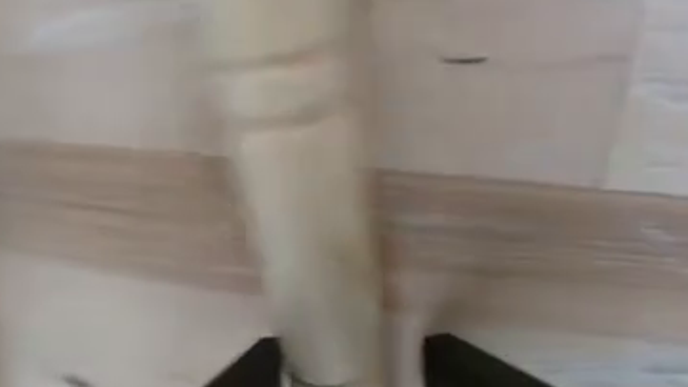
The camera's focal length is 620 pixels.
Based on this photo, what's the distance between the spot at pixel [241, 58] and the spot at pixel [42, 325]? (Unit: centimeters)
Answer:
7.2
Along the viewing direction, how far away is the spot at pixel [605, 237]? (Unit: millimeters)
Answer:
91
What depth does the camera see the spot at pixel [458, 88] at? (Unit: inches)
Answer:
3.4
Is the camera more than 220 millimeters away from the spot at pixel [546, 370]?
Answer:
no
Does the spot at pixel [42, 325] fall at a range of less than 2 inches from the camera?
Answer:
no
